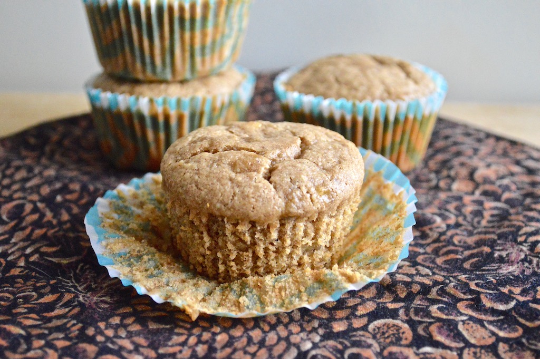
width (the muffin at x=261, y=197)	6.6 cm.
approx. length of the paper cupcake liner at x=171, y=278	10.9 cm.
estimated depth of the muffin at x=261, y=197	26.5 cm.
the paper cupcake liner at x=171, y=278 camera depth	27.6 cm.
